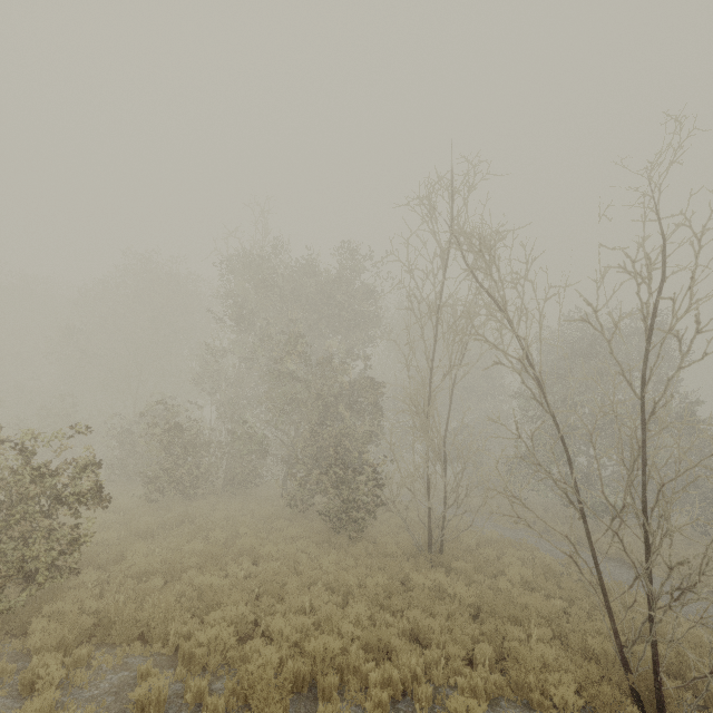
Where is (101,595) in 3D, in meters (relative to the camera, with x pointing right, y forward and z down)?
(-5.96, 8.35, 5.60)

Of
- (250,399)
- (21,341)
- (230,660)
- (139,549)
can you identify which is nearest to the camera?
(230,660)

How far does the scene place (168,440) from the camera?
14336 millimetres

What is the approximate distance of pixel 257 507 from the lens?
16.4m

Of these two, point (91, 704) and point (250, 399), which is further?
point (250, 399)

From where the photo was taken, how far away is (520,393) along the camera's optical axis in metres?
20.1

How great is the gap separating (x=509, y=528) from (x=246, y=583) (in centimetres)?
1454

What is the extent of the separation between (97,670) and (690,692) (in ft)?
34.2

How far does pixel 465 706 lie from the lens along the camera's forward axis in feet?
16.5

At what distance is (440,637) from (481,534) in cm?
916

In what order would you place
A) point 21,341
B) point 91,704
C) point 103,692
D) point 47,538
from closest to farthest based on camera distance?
1. point 91,704
2. point 103,692
3. point 47,538
4. point 21,341

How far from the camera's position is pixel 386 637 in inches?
273

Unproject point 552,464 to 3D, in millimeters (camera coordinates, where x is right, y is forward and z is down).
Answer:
(10643, 19406, 5852)

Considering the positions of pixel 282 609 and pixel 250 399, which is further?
pixel 250 399

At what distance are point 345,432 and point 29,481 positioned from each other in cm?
1081

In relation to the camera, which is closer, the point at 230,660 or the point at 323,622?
the point at 230,660

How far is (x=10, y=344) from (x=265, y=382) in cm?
3389

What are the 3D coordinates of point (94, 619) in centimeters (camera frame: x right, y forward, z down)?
(-506, 687, 508)

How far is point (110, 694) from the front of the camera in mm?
5379

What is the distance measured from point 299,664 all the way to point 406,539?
8279 mm

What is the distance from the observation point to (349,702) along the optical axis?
18.1ft

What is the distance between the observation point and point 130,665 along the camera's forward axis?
6047 mm

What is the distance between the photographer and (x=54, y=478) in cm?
683
